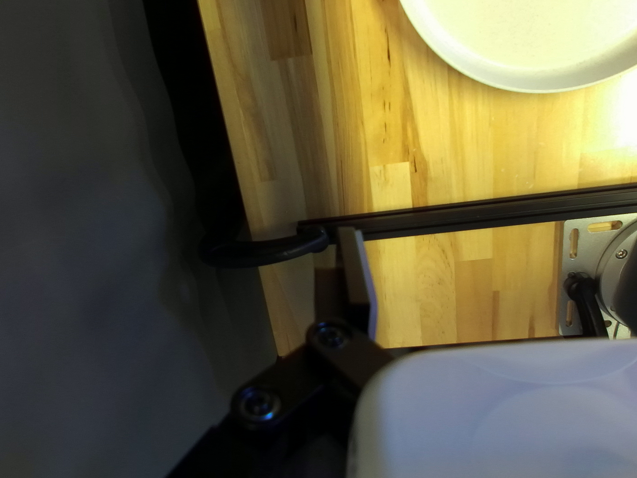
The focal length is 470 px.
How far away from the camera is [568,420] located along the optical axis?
0.066 m

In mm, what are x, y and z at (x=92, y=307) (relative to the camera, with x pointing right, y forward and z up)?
(-180, 365, -55)

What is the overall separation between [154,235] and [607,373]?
0.443 metres

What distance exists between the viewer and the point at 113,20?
437mm

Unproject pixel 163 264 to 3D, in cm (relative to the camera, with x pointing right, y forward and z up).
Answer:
(-15.9, 47.6, -2.6)

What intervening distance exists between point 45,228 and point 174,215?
185 millimetres

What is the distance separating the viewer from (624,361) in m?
0.076

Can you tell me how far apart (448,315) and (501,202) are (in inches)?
4.86

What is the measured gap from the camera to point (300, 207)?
434 millimetres

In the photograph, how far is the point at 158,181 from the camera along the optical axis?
1.581ft

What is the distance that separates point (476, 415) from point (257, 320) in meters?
0.568

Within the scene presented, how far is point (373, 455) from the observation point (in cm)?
6.5

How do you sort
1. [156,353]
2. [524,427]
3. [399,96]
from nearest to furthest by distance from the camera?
[524,427] < [399,96] < [156,353]

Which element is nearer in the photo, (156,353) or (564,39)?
(564,39)

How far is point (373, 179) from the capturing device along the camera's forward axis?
0.420 meters

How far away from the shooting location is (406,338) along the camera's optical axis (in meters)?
0.485

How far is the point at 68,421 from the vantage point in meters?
0.326

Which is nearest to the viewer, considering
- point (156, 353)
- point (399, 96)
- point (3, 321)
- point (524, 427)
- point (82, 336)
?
point (524, 427)

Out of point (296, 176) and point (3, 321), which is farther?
point (296, 176)

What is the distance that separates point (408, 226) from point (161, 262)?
248 mm

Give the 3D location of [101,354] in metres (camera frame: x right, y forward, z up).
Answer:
(-0.175, 0.368, -0.093)

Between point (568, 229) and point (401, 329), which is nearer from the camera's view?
point (568, 229)

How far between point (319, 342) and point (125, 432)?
35.7 cm
